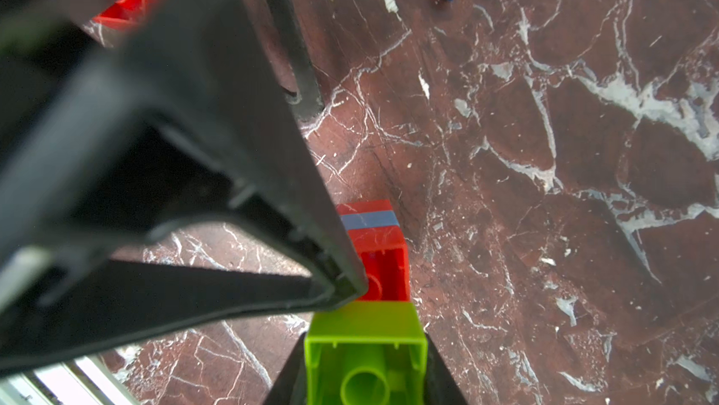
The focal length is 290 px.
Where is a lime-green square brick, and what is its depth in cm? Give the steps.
Position in the image: (365, 342)
Edge pixels: (306, 371), (424, 371)
Span in the image = 424 - 306 = 118 px
Real span ≈ 3.2 cm
Distance from the camera = focal length × real span / span in the image = 290 × 3.2 / 118 = 7.9 cm
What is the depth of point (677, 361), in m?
0.218
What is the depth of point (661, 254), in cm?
20.2
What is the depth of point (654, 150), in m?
0.189
